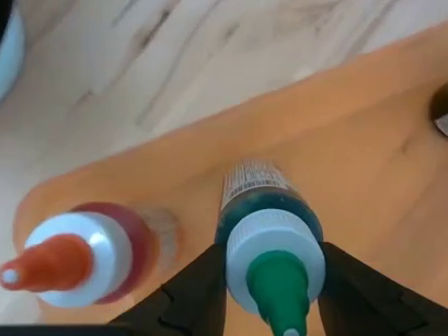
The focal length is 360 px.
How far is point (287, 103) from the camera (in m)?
0.20
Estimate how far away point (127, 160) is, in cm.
19.8
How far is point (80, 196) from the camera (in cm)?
19.7
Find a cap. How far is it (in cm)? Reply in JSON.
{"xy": [277, 277], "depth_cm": 8.6}
